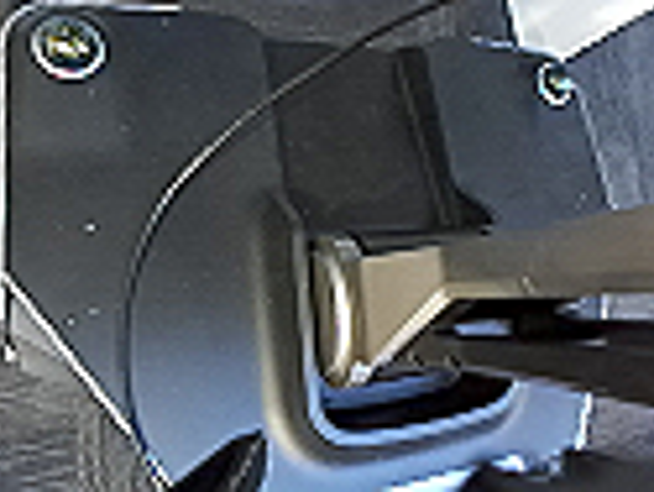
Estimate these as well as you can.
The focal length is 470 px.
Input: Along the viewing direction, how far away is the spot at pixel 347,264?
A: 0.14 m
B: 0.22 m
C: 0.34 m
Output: C
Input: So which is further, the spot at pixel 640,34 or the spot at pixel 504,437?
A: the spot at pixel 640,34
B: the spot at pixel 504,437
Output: A
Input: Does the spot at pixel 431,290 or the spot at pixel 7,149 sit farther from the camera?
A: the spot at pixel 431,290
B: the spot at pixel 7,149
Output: B
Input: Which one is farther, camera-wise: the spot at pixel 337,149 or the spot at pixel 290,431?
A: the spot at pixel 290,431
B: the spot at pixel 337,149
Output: B
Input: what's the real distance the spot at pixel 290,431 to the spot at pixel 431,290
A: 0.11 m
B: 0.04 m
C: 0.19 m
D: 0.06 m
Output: C
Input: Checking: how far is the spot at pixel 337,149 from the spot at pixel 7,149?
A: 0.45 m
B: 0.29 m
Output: B
